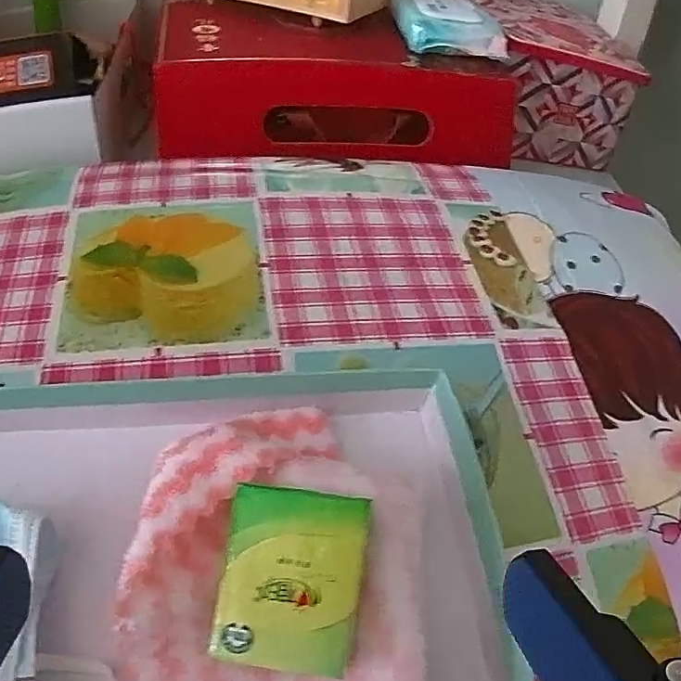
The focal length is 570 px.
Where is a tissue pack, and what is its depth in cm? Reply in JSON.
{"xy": [295, 547], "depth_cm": 18.5}
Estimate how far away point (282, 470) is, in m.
0.208
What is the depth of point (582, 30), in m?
0.503
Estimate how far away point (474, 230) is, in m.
0.357
